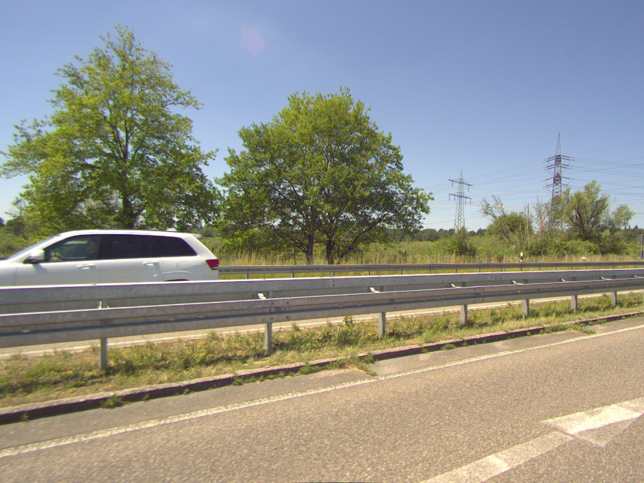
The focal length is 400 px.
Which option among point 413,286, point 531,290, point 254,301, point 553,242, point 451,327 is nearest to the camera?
point 254,301

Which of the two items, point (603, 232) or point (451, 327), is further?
point (603, 232)

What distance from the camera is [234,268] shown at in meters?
8.00

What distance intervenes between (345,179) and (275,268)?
16.8m

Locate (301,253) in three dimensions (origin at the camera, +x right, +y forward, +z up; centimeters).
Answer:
(-45, 885, -26)

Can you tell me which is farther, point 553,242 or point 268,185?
point 553,242

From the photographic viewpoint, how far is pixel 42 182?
19025 millimetres

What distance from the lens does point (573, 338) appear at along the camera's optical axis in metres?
6.39

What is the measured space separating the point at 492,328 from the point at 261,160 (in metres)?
21.5

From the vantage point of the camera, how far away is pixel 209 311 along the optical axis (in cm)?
492

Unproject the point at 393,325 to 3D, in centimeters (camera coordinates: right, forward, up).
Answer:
(126, 688, -140)

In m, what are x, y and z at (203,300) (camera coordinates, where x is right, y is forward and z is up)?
(-1.53, 5.23, -0.74)

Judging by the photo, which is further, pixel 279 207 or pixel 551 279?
pixel 279 207

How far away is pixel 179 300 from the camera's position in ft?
17.2

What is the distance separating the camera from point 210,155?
21.1m

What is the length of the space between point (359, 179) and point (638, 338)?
17.8 meters

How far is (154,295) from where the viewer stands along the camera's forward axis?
5.14 meters

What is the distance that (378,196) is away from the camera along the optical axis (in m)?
25.4

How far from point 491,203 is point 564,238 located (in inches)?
548

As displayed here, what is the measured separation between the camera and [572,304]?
9.51 metres

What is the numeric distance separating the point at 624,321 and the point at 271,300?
299 inches

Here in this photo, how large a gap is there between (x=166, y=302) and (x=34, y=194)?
20919mm

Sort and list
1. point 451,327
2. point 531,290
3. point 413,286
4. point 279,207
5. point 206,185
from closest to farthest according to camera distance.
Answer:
point 451,327 < point 413,286 < point 531,290 < point 206,185 < point 279,207
